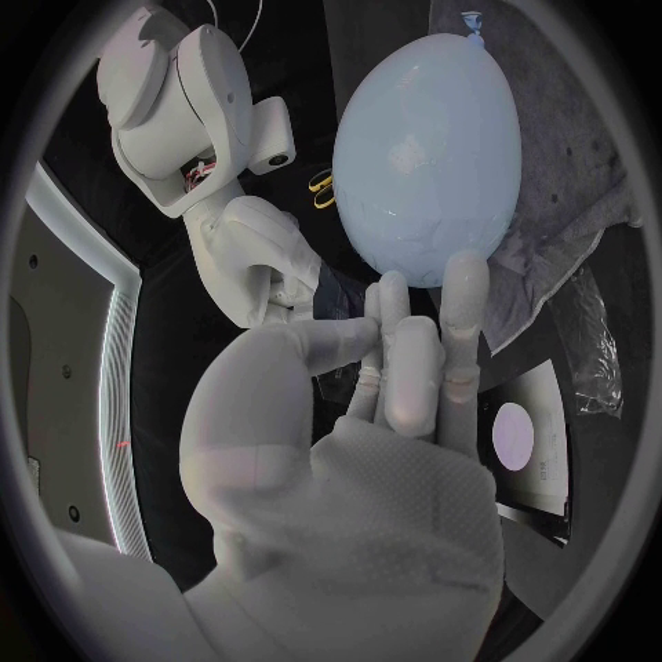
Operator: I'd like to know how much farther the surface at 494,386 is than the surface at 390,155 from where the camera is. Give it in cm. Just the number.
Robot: 13.7
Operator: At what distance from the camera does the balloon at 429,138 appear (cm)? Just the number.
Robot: 7.9
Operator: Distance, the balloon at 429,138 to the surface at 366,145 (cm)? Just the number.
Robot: 4.3
